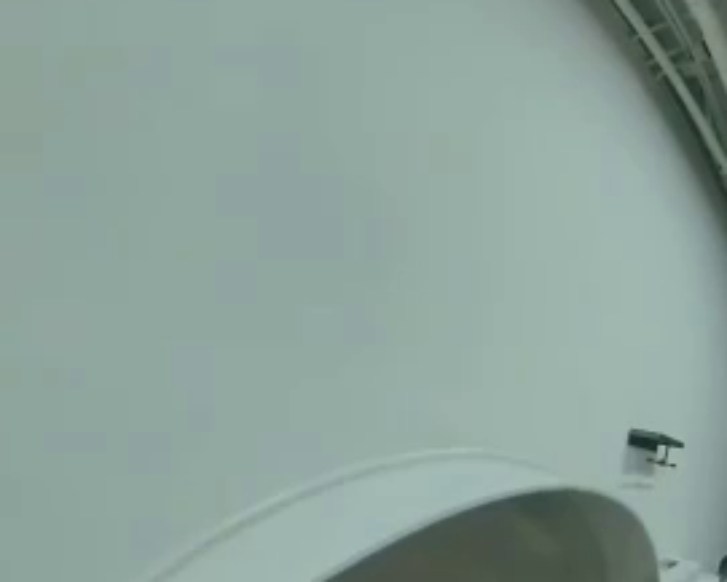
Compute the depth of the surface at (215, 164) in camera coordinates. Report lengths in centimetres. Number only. 51.2
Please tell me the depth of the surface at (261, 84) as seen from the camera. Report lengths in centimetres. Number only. 55.8
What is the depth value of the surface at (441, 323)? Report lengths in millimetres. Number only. 651
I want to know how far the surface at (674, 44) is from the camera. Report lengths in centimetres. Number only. 129.6
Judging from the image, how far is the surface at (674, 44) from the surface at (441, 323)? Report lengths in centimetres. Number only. 168.1
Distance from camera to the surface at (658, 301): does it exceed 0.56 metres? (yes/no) yes
